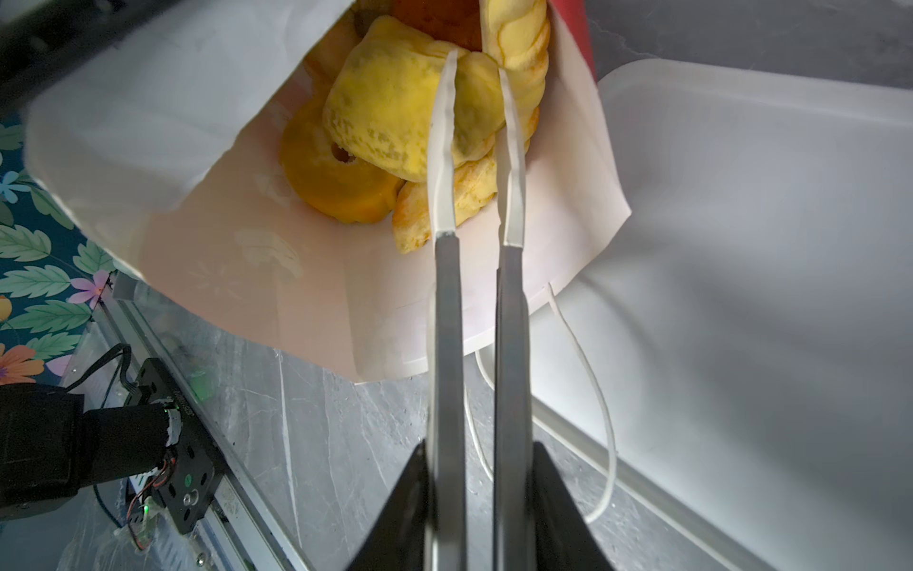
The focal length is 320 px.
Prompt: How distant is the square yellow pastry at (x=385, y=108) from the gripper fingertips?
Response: 5.8 in

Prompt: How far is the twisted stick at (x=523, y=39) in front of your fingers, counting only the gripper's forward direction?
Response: 3.5 in

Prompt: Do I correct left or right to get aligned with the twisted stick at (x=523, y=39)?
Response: right

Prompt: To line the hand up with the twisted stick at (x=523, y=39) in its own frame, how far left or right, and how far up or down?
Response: right: 0.8 in and up: 4.3 in

